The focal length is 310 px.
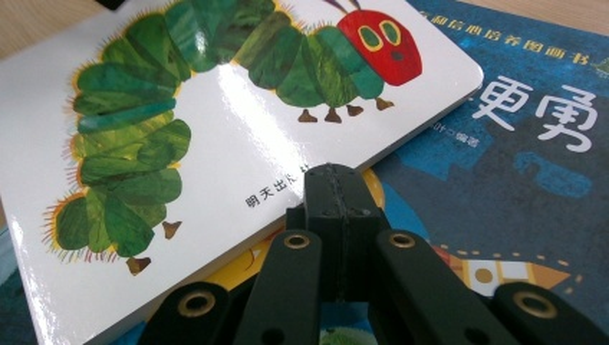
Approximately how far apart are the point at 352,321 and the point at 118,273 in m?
0.068

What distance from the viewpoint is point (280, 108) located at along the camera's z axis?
11.2cm

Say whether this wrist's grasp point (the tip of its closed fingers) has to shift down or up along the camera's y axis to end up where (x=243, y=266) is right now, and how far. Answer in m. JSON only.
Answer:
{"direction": "down", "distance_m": 0.021}

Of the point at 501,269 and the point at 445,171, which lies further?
the point at 445,171

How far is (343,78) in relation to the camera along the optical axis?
0.390 feet

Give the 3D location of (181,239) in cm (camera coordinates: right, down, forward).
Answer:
(-3.4, 1.9, 8.7)

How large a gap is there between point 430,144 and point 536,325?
0.086 m

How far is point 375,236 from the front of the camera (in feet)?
0.233

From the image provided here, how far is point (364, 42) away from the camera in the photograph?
0.421 ft

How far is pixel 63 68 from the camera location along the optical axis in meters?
0.123

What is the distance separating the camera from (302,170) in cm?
9.7

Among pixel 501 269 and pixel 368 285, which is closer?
pixel 368 285

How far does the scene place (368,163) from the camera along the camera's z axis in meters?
0.100

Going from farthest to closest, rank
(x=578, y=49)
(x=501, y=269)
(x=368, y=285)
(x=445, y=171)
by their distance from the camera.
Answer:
(x=578, y=49) > (x=445, y=171) > (x=501, y=269) > (x=368, y=285)

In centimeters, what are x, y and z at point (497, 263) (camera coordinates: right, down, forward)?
(6.1, 2.9, 9.8)

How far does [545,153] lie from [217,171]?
0.120 metres

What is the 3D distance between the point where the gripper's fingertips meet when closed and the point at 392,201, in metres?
0.024

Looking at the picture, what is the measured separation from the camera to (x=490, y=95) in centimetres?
13.5

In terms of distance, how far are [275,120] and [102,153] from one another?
0.192ft

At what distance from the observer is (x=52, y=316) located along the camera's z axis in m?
0.080

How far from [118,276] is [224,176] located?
39 mm

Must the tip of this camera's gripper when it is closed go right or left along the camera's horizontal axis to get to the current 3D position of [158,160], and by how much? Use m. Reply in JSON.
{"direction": "left", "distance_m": 0.056}

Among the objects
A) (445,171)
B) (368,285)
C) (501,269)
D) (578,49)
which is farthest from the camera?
(578,49)

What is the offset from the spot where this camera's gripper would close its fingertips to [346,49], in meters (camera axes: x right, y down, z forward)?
(0.009, -0.056, 0.015)

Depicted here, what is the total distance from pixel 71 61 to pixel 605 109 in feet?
0.703

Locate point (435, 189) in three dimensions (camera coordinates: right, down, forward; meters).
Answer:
(0.049, 0.006, 0.115)
